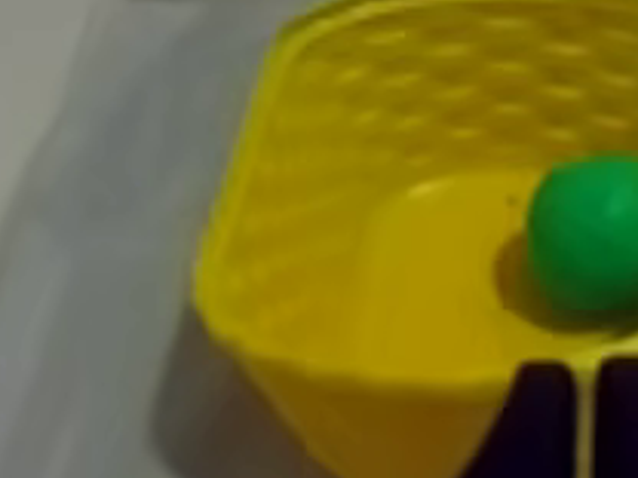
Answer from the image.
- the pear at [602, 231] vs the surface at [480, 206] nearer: pear at [602, 231]
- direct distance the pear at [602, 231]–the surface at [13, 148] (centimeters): 34.7
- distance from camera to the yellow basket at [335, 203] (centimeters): 54.3
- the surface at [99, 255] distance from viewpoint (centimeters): 60.5
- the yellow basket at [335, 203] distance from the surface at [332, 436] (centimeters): 16.0
